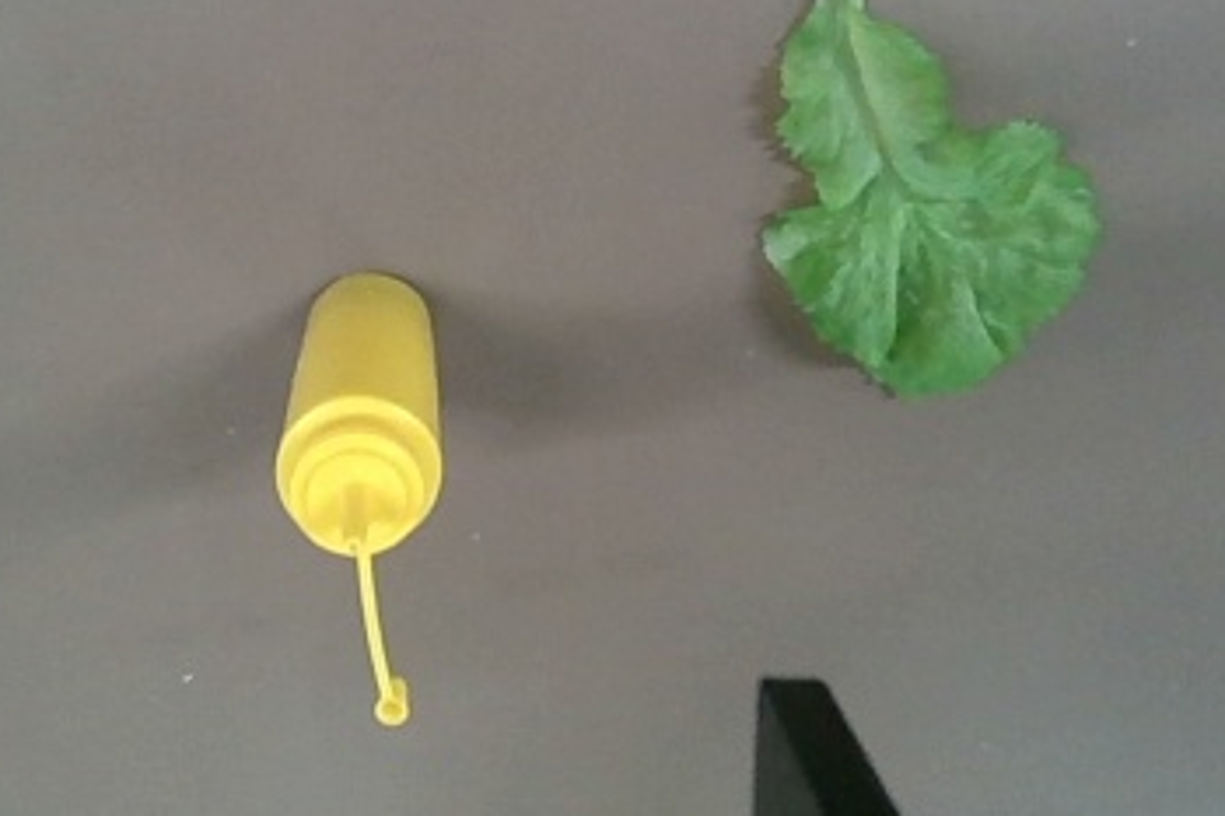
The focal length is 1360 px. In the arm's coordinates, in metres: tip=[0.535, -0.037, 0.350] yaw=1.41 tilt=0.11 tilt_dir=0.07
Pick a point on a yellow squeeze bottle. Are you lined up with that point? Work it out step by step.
Yellow squeeze bottle: at (362, 446)
Spot straight below the gripper: (396, 167)
Offset right in the image ≈ -0.009 m
Offset up in the image ≈ -0.051 m
Image right, in the arm's axes = (cos(yaw), sin(yaw)) = (cos(1.41), sin(1.41)) = (0.160, 0.987)
Image up, in the arm's axes = (-sin(yaw), cos(yaw)) = (-0.987, 0.160)
Move = offset right · image right + offset up · image up = -0.009 · (0.160, 0.987) + (-0.051) · (-0.987, 0.160) = (0.049, -0.017) m
Goal = tip + move = (0.535, -0.037) + (0.049, -0.017) = (0.584, -0.054) m
Distance to move = √(0.049² + (-0.017)²) = 0.052 m
Lined up (within 0.02 m)? 0.052 ≥ 0.02, so no
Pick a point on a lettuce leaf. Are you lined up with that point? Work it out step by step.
Lettuce leaf: at (946, 243)
Spot straight below the gripper: (396, 167)
Offset right in the image ≈ 0.208 m
Offset up in the image ≈ -0.031 m
Image right, in the arm's axes = (cos(yaw), sin(yaw)) = (cos(1.41), sin(1.41)) = (0.160, 0.987)
Image up, in the arm's axes = (-sin(yaw), cos(yaw)) = (-0.987, 0.160)
Move = offset right · image right + offset up · image up = 0.208 · (0.160, 0.987) + (-0.031) · (-0.987, 0.160) = (0.064, 0.200) m
Goal = tip + move = (0.535, -0.037) + (0.064, 0.200) = (0.599, 0.163) m
Distance to move = √(0.064² + 0.200²) = 0.210 m
Lined up (within 0.02 m)? 0.210 ≥ 0.02, so no
